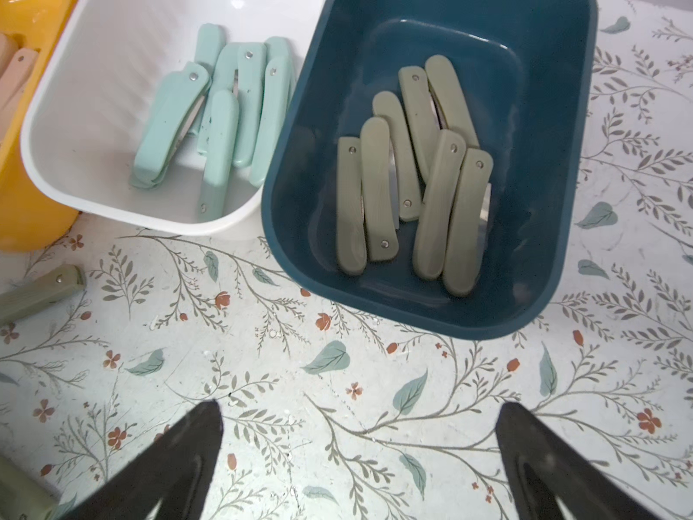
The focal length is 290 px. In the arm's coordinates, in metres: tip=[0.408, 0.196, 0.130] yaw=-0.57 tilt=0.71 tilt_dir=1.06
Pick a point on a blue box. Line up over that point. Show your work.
Blue box: at (555, 225)
Spot straight below the gripper: (367, 374)
Error right in the picture ≈ 0.103 m
Error up in the picture ≈ 0.080 m
Picture right, in the arm's axes = (cos(yaw), sin(yaw)) = (cos(-0.57), sin(-0.57)) = (0.842, -0.540)
Picture up, in the arm's axes = (-sin(yaw), cos(yaw)) = (0.540, 0.842)
Move = error right · picture right + error up · picture up = 0.103 · (0.842, -0.540) + 0.080 · (0.540, 0.842) = (0.130, 0.012) m
Target = tip + move = (0.408, 0.196) + (0.130, 0.012) = (0.538, 0.208) m
Length of the move = √(0.130² + 0.012²) = 0.131 m
Lined up already (within 0.02 m)? 0.131 ≥ 0.02, so no
